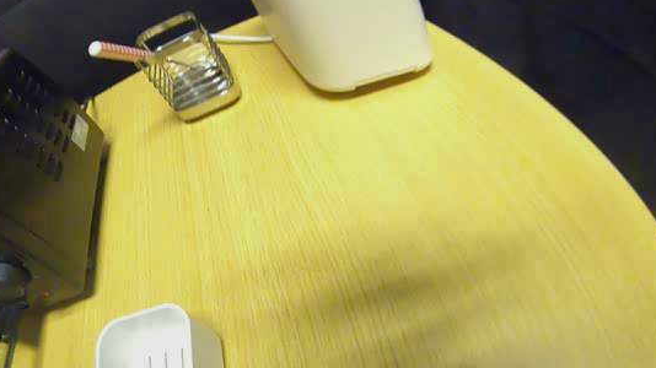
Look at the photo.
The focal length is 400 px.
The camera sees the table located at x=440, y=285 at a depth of 240 mm.
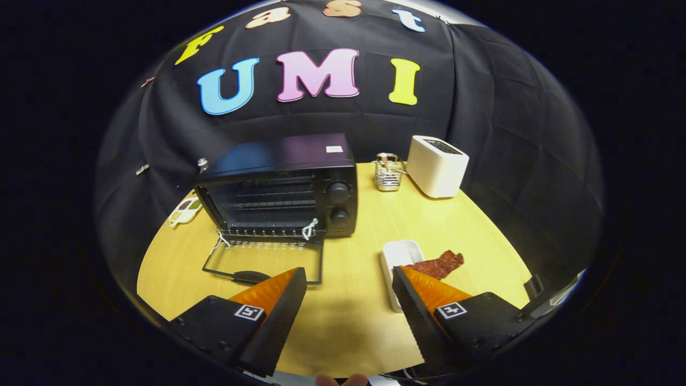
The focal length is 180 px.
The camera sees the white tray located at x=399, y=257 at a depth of 310 mm.
